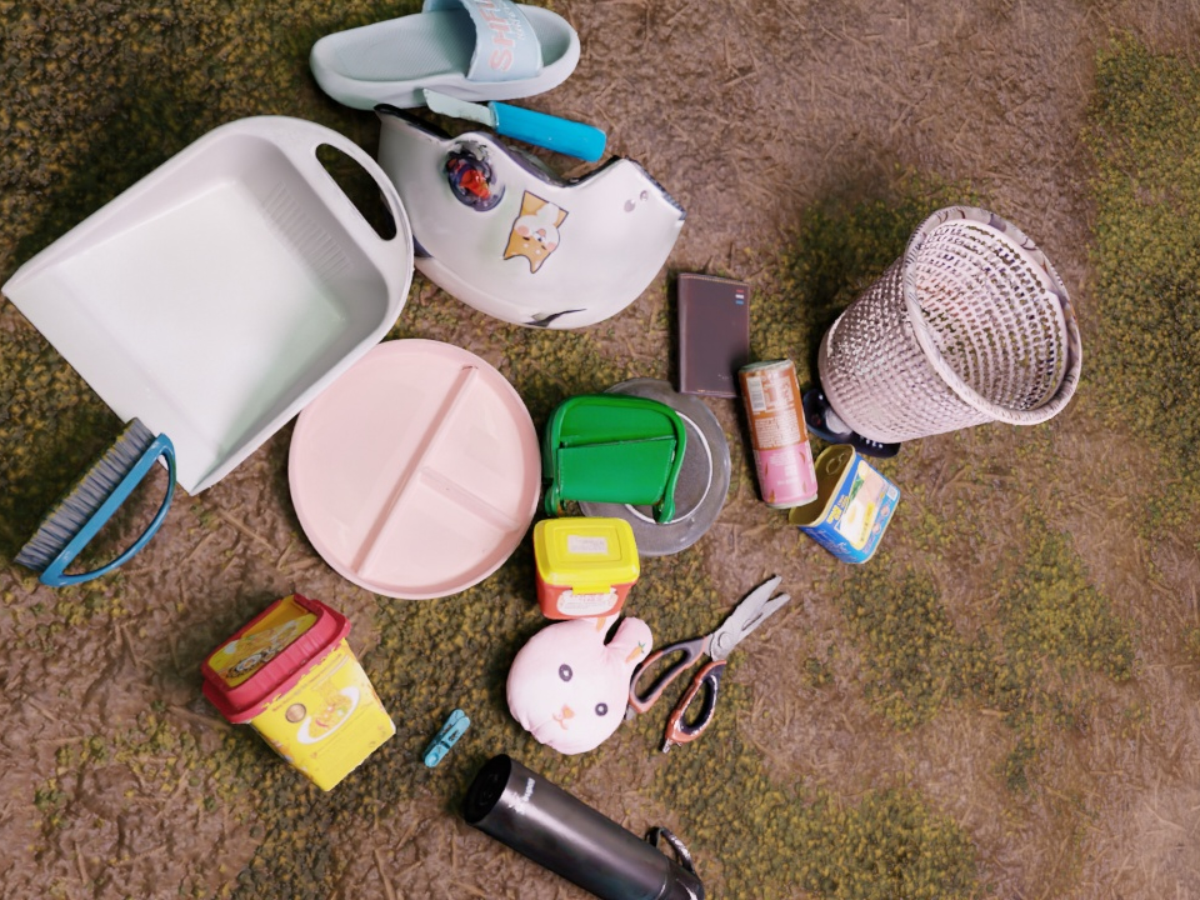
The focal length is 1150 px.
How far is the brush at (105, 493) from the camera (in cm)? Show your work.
Edge pixels: (170, 439), (43, 582)
True span across the view: about 14.8 cm
Span in pixels = sqrt((170 - 43)^2 + (582 - 439)^2) = 191 px
Depth = focal length * true span / span in pixels = 1150 * 14.8 / 191 = 89.1 cm
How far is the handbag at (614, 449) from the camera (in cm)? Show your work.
Edge pixels: (542, 455), (684, 455)
True span across the view: about 13.2 cm
Span in pixels = 684 - 542 = 142 px
Depth = focal length * true span / span in pixels = 1150 * 13.2 / 142 = 106.9 cm
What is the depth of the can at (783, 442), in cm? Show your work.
Edge pixels: (765, 361), (792, 507)
True span across the view: about 15.2 cm
Span in pixels = sqrt((792 - 765)^2 + (507 - 361)^2) = 148 px
Depth = focal length * true span / span in pixels = 1150 * 15.2 / 148 = 118.1 cm
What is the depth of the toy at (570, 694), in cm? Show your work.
Edge pixels: (515, 656), (647, 655)
True span across the view: about 12.3 cm
Span in pixels = sqrt((647 - 515)^2 + (656 - 655)^2) = 132 px
Depth = focal length * true span / span in pixels = 1150 * 12.3 / 132 = 107.2 cm
